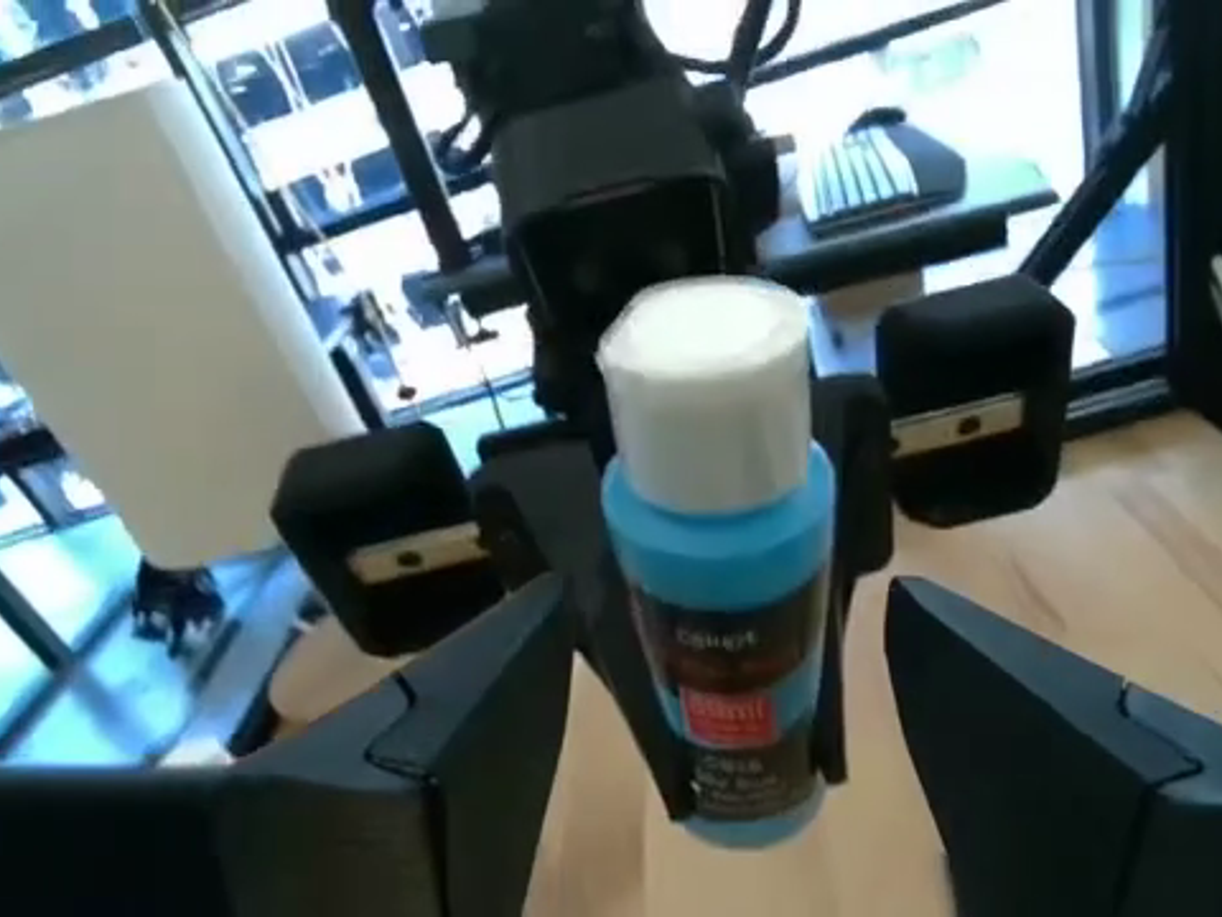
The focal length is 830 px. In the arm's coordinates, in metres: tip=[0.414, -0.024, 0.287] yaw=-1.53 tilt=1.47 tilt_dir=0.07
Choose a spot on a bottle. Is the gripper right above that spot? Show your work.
Bottle: pixel (709, 587)
Where the gripper would land: (728, 610)
Offset right in the image: about -0.001 m
Offset up in the image: about 0.000 m
Image right, in the arm's axes = (cos(yaw), sin(yaw)) = (cos(-1.53), sin(-1.53)) = (0.041, -0.999)
Image up, in the arm's axes = (-sin(yaw), cos(yaw)) = (0.999, 0.041)
Move = offset right * image right + offset up * image up = -0.001 * (0.041, -0.999) + 0.000 * (0.999, 0.041) = (0.000, 0.001) m
New position = tip + move = (0.414, -0.024) + (0.000, 0.001) = (0.414, -0.023) m
Distance to move = sqrt(0.000^2 + 0.001^2) = 0.001 m
Lined up (within 0.02 m)? 0.001 < 0.02, so yes
